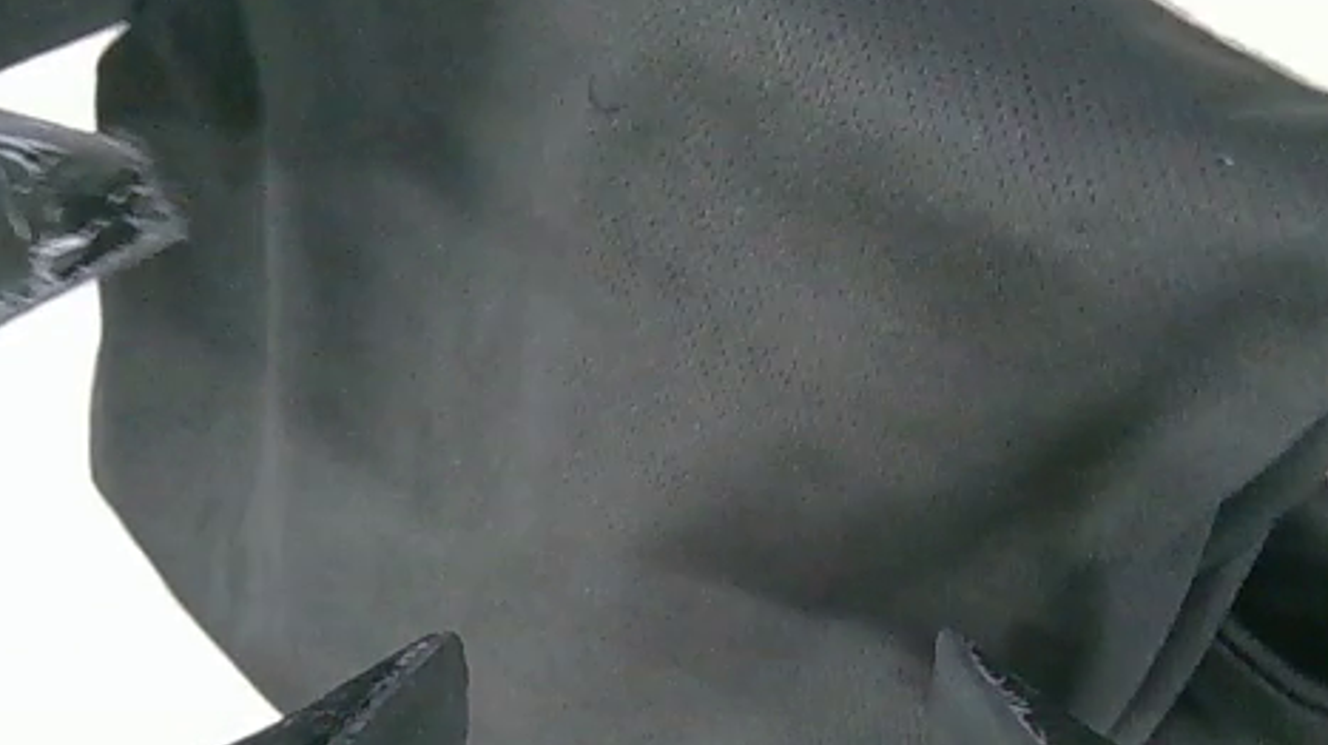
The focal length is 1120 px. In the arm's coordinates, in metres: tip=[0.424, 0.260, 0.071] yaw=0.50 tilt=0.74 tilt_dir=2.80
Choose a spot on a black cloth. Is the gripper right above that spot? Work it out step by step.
Black cloth: at (732, 274)
Spot straight below the gripper: (801, 586)
Offset right in the image ≈ -0.009 m
Offset up in the image ≈ 0.047 m
Image right, in the arm's axes = (cos(yaw), sin(yaw)) = (cos(0.50), sin(0.50)) = (0.878, 0.479)
Image up, in the arm's axes = (-sin(yaw), cos(yaw)) = (-0.479, 0.878)
Move = offset right · image right + offset up · image up = -0.009 · (0.878, 0.479) + 0.047 · (-0.479, 0.878) = (-0.030, 0.037) m
New position = tip + move = (0.424, 0.260) + (-0.030, 0.037) = (0.394, 0.297) m
Distance to move = √((-0.030)² + 0.037²) = 0.048 m
Lined up (within 0.02 m)? 0.048 ≥ 0.02, so no
